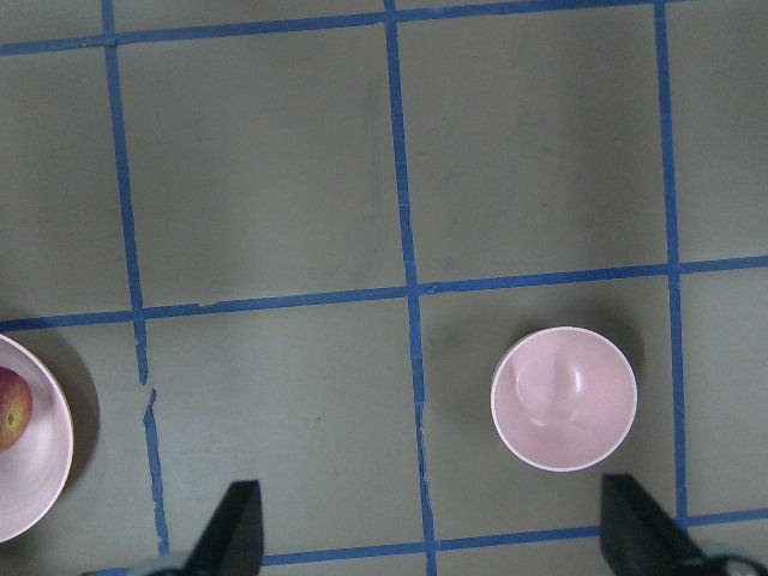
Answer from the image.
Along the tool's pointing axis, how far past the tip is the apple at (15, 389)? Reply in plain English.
Something like 0.283 metres.

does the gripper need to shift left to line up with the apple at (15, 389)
yes

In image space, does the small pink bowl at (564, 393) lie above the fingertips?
Yes.

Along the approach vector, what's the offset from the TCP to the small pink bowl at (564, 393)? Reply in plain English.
0.340 metres ahead.

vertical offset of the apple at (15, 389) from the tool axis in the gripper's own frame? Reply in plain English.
The TCP, moving up or down in gripper coordinates to center on the apple at (15, 389), needs to go 0.053 metres down.

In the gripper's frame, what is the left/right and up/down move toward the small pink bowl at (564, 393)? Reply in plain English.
You'd move 0.146 metres to the right and 0.071 metres down.

